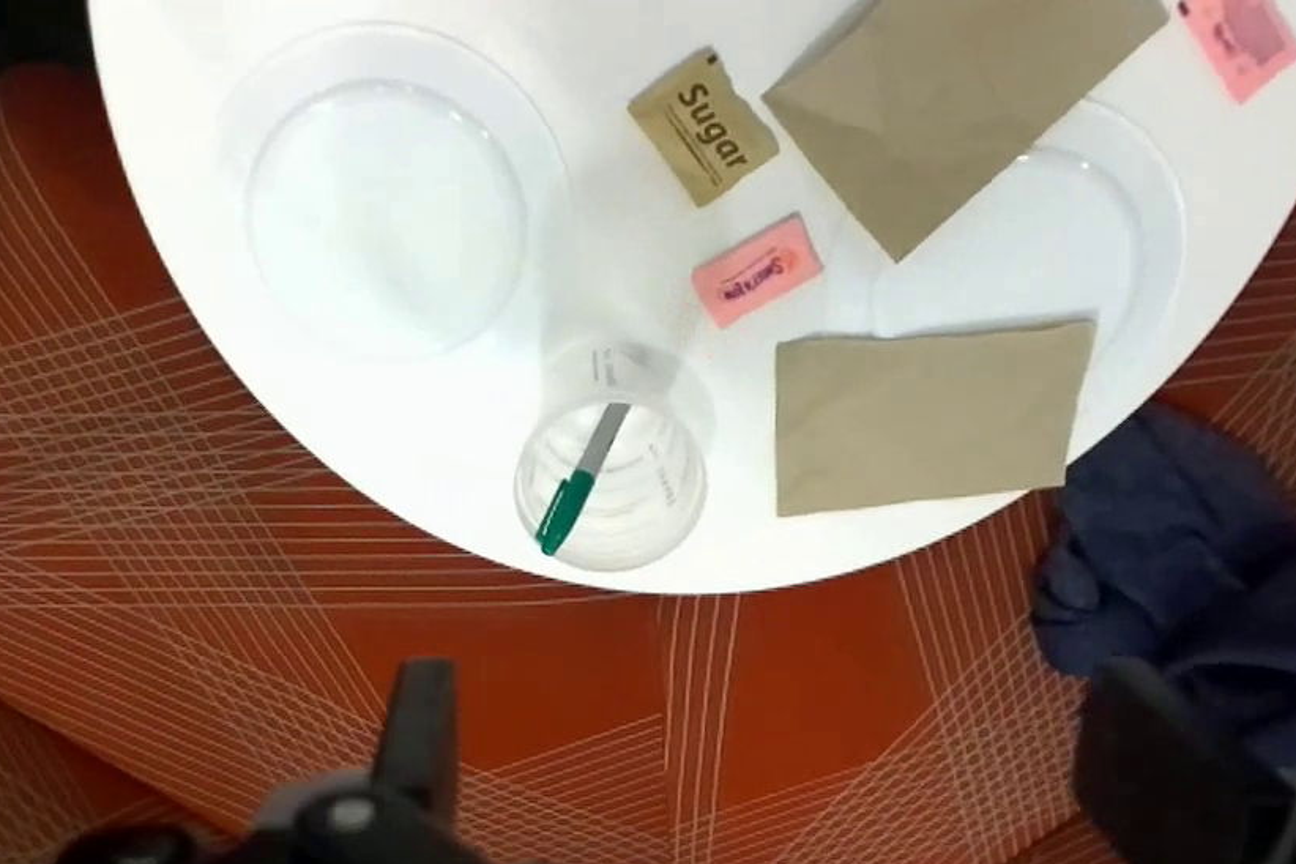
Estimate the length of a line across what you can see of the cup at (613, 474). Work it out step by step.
Actual size ≈ 12.7 cm
Edge pixels: (586, 568), (649, 352)
Size in pixels = √((649 - 586)² + (568 - 352)²) = 225 px
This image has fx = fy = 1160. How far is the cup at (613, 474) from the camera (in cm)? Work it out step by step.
Depth = focal length · actual size / size in pixels = 1160 · 12.7 / 225 = 65.5 cm
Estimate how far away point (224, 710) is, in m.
1.07
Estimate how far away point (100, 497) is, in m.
0.96
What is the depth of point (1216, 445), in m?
1.05
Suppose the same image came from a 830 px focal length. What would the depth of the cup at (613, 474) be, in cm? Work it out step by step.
Depth = focal length · actual size / size in pixels = 830 · 12.7 / 225 = 46.8 cm
